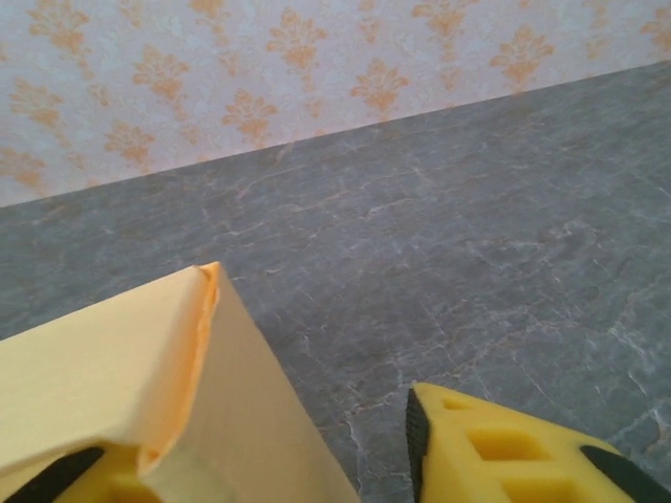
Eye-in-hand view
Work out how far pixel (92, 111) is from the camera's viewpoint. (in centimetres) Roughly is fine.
44
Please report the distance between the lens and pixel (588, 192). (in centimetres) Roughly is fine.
29
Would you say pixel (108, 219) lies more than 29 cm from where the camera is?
Yep.
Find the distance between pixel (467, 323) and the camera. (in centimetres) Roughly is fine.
24
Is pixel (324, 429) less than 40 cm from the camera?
Yep.
